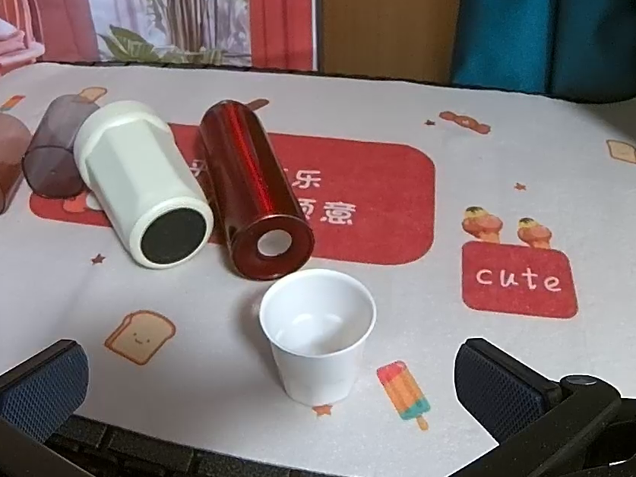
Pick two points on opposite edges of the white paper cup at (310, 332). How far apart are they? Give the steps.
Real span ~ 8.2 cm
Opposite edges: (290, 396), (331, 270)
Span in pixels = sqrt((331 - 290)**2 + (396 - 270)**2) = 133 px
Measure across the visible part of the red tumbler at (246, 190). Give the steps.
Real span ~ 6.0 cm
Opposite edges: (215, 205), (285, 173)
Span in pixels = sqrt((285 - 215)**2 + (205 - 173)**2) = 77 px
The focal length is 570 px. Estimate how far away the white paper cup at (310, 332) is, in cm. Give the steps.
Depth = focal length * real span / span in pixels = 570 * 8.2 / 133 = 35.1 cm
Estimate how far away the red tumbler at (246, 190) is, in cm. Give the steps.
Depth = focal length * real span / span in pixels = 570 * 6.0 / 77 = 44.4 cm
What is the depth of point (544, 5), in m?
0.574
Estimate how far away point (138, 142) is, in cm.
44.4
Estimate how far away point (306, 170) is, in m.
0.545
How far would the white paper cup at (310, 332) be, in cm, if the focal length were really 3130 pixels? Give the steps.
Depth = focal length * real span / span in pixels = 3130 * 8.2 / 133 = 193.0 cm
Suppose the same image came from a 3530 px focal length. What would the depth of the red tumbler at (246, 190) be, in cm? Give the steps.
Depth = focal length * real span / span in pixels = 3530 * 6.0 / 77 = 275.1 cm
